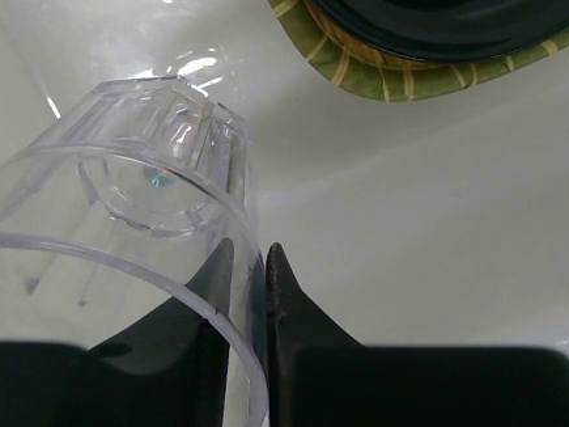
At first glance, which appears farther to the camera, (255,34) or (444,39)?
(255,34)

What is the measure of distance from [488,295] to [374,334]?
6.8cm

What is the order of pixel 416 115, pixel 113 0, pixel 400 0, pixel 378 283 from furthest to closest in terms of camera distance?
pixel 378 283 > pixel 416 115 > pixel 113 0 > pixel 400 0

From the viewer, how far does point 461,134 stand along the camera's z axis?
251mm

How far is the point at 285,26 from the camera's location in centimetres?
19.4

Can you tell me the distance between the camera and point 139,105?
0.747ft

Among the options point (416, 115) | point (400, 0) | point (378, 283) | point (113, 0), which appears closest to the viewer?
point (400, 0)

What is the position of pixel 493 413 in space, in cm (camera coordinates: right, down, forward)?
(1.3, 1.2, 3.2)

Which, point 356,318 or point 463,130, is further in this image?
point 356,318

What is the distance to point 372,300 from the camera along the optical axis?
291mm

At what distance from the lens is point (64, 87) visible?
234mm

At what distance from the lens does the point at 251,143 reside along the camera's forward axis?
250 millimetres

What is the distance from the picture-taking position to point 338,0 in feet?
0.598

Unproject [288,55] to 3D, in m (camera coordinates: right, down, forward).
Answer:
(0.002, -0.072, 0.233)

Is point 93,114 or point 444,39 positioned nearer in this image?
point 444,39

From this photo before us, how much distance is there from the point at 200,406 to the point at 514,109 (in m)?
0.231

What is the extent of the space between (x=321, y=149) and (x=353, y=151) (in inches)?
0.64

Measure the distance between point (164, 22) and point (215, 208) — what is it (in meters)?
0.086

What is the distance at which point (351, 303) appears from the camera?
0.292 meters

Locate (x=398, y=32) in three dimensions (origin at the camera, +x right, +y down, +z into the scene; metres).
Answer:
(0.042, -0.067, 0.187)

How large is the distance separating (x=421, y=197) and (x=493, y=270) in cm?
6.3

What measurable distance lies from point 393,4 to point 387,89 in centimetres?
3.3

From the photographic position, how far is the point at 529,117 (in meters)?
0.249
